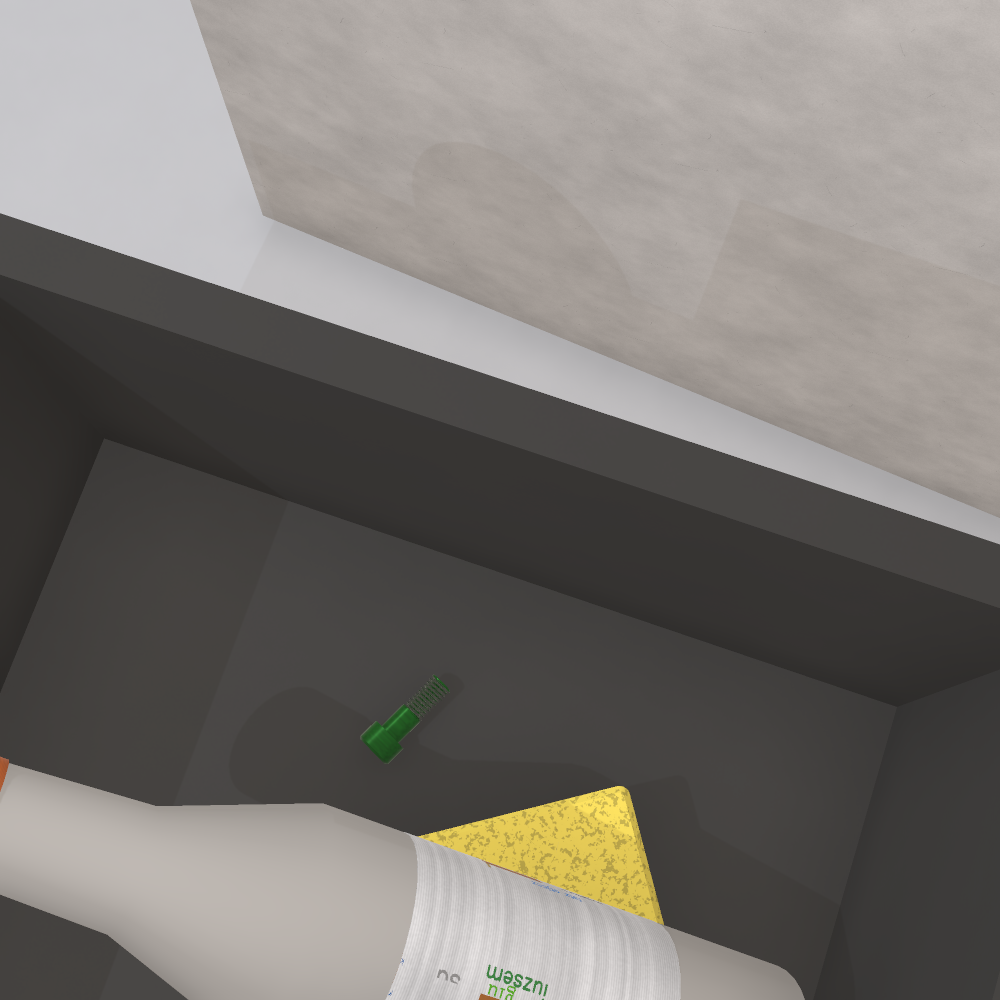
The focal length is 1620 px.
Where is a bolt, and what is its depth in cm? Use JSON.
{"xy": [402, 721], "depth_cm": 50.6}
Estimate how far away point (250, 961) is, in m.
0.375
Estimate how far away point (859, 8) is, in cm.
72.8
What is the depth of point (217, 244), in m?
1.345
